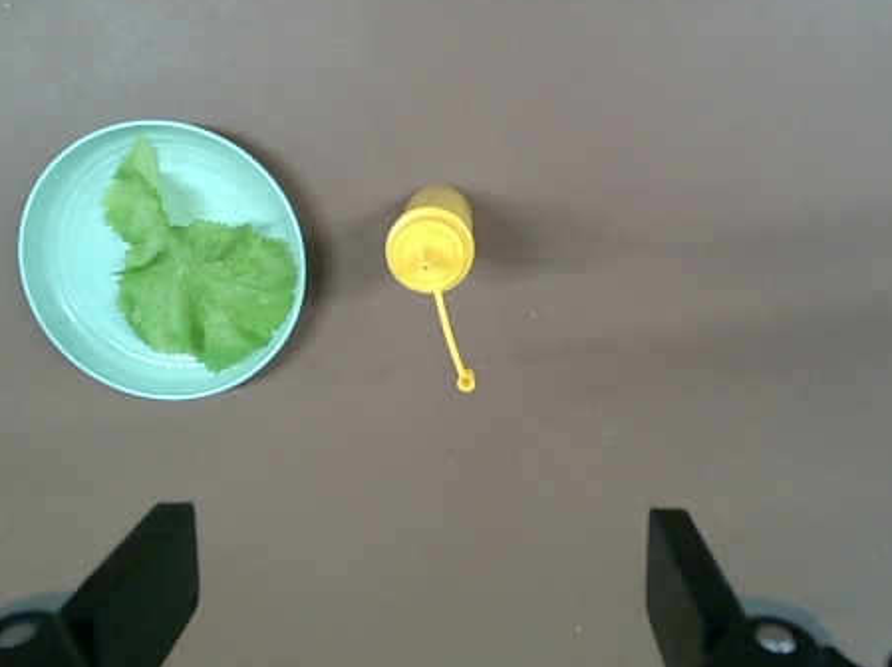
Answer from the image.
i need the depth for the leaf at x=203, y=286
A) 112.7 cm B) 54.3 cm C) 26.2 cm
B

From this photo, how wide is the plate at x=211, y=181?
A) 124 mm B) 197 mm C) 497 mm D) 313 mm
B

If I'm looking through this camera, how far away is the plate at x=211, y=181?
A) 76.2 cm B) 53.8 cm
B

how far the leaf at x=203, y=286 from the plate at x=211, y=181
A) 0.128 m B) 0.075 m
B

